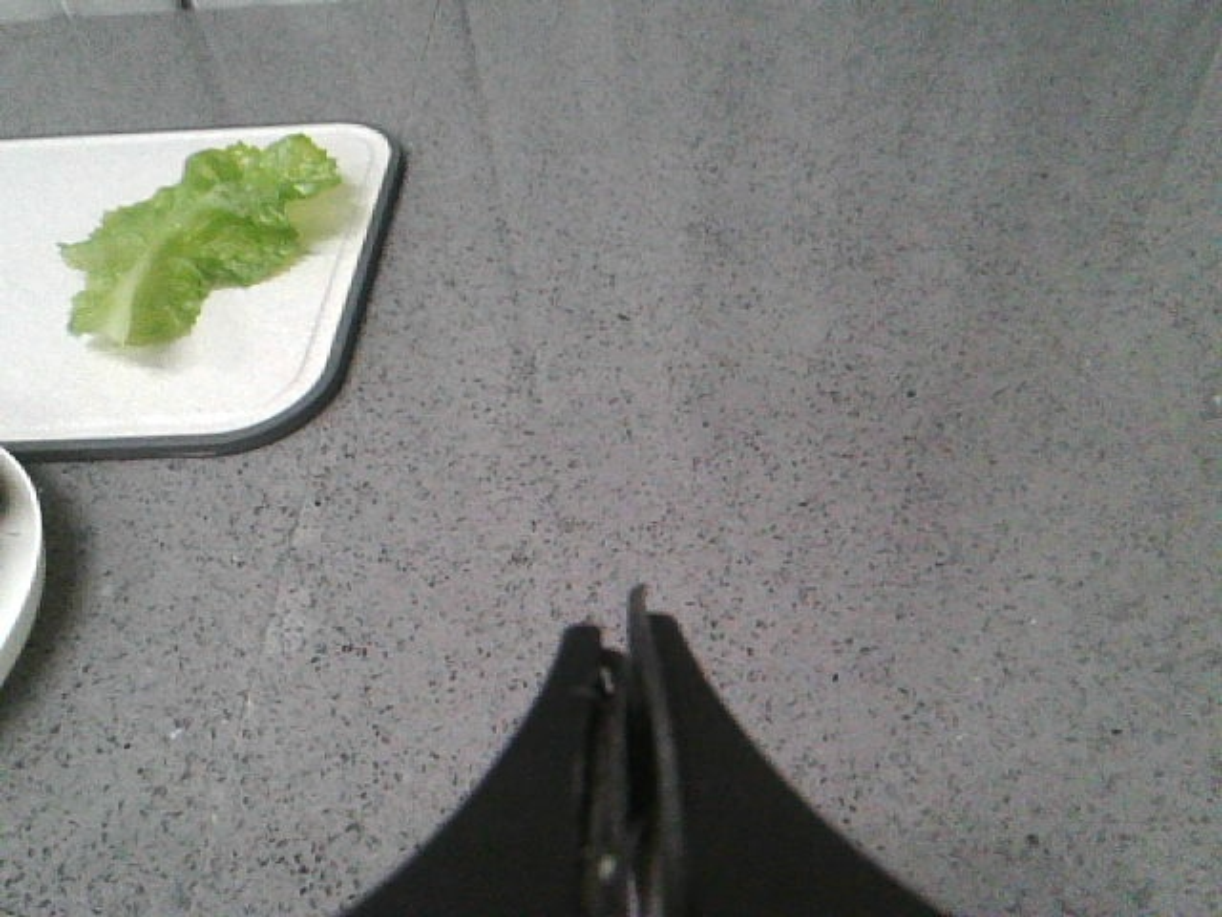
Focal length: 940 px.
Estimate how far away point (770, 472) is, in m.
0.352
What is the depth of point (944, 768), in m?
0.274
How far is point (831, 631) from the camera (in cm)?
30.6
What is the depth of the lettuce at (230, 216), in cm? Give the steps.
True size ≈ 14.2 cm
Edge pixels: (68, 324), (326, 153)
Size in pixels = √((326 - 68)² + (324 - 153)²) = 310 px
Distance from the camera = focal length × true size / size in pixels = 940 × 14.2 / 310 = 43.1 cm
